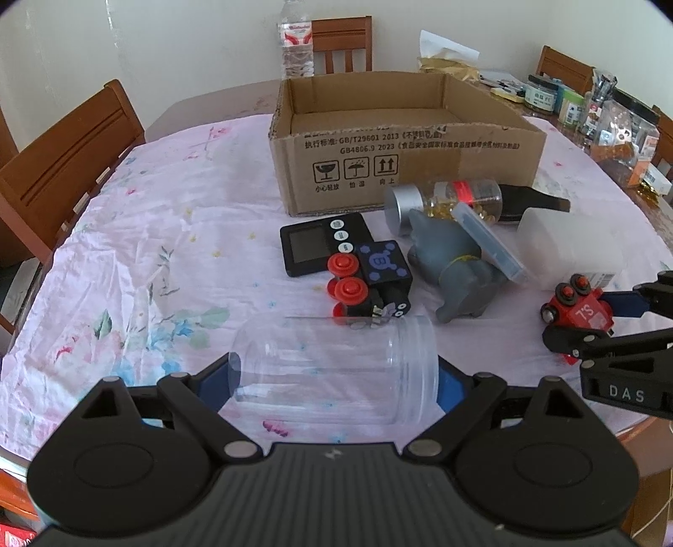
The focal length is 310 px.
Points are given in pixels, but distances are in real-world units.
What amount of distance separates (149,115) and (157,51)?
32.0cm

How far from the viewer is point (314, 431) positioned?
15.1 centimetres

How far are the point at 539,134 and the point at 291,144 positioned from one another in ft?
0.717

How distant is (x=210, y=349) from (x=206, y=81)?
1.358 m

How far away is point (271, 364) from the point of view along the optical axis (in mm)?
128

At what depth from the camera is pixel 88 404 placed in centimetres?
6.6

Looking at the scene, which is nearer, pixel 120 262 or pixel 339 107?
pixel 120 262

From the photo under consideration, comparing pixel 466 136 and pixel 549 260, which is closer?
pixel 549 260

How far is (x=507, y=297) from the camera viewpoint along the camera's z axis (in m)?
0.198

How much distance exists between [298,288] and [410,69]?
138.3 cm

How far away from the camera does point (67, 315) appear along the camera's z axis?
20.5cm

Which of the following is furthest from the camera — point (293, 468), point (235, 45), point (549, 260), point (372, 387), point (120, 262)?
point (235, 45)

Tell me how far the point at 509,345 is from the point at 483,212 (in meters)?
0.104

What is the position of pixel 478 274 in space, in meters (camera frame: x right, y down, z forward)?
(0.080, -0.004, 0.160)

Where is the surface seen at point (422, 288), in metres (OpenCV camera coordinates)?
(0.060, 0.004, 0.208)

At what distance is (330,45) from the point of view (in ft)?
3.258

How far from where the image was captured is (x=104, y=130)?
433 millimetres

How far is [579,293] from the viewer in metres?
0.162

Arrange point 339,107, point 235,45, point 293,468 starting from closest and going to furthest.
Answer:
point 293,468 → point 339,107 → point 235,45

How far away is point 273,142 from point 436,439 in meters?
0.211

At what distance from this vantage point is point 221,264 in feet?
0.760

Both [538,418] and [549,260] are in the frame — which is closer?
[538,418]

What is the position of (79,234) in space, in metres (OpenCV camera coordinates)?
(-0.297, -0.057, 0.275)
